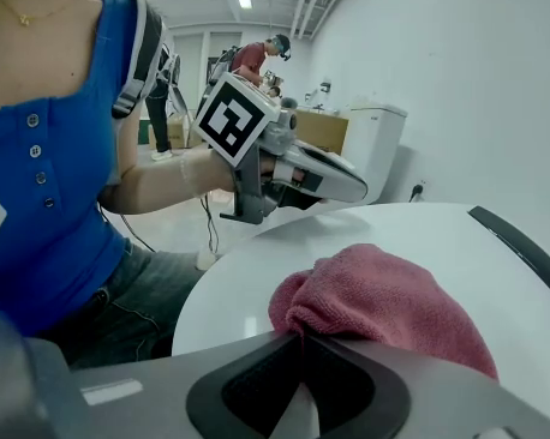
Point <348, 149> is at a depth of 0.90 m.
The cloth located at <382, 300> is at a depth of 0.08 m.
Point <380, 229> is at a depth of 0.22 m.
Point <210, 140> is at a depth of 0.17 m.
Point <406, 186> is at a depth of 0.70 m.
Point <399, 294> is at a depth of 0.08 m.
